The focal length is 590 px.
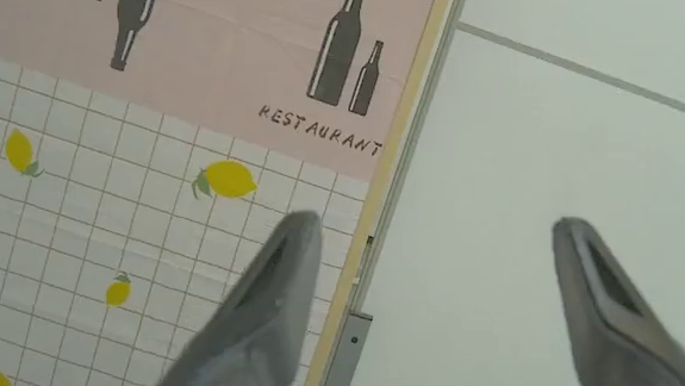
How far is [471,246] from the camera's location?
102.8 centimetres

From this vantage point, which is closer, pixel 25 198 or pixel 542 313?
pixel 25 198

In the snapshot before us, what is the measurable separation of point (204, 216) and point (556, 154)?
59.7cm

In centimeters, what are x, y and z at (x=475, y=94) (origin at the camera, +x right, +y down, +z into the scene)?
(23.1, -17.1, 99.6)

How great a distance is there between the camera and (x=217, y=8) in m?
0.82

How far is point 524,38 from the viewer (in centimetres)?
98.1

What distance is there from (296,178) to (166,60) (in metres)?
0.24

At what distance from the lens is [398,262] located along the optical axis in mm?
1042

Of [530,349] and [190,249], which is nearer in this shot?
[190,249]

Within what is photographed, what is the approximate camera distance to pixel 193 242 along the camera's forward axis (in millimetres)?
864

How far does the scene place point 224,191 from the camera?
85.1 centimetres

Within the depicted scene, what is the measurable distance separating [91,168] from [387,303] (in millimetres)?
524

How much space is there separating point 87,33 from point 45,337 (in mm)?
440

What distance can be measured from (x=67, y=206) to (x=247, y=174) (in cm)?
25.8

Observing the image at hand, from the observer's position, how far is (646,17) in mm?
961

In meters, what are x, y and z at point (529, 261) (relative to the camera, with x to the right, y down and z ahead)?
(0.335, 0.123, 1.024)

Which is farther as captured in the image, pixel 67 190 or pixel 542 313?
pixel 542 313

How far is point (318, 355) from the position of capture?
853 millimetres

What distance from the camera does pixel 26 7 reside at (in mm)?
841

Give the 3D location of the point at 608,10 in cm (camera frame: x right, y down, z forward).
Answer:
(46.1, -32.0, 96.4)

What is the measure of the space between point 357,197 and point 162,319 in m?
0.33
